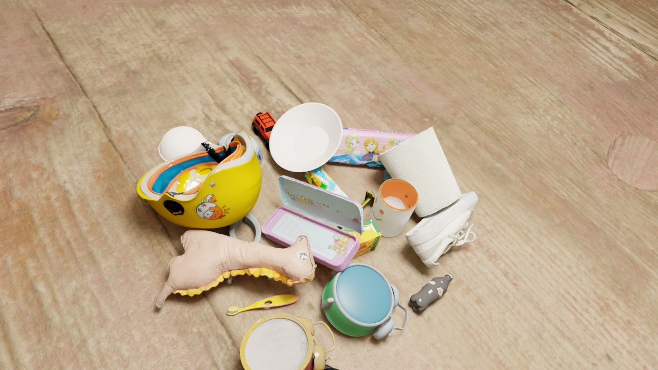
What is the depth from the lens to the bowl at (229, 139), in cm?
107.0
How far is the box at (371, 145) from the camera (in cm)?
113.6
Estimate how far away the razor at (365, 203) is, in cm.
102.4
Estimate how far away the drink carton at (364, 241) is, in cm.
95.1
